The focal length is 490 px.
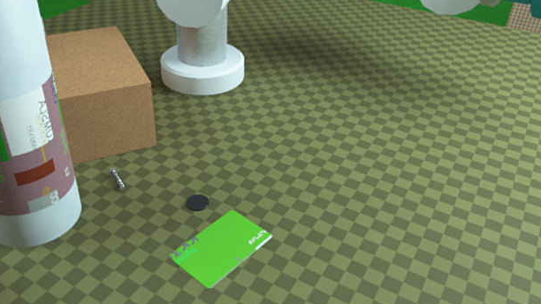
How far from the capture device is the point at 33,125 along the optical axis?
15.29 inches

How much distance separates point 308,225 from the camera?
0.493 meters

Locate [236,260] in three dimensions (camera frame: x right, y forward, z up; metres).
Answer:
(-0.031, 0.451, -0.098)

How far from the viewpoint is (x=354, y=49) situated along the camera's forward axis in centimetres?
84.0

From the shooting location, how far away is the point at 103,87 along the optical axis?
52.2 cm

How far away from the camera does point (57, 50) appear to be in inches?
23.24

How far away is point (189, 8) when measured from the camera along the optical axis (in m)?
0.621

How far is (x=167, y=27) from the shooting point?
34.90 inches

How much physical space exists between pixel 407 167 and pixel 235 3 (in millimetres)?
586

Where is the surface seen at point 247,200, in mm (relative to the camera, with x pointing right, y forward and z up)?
(-24, 518, -51)

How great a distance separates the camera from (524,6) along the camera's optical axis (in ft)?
6.531
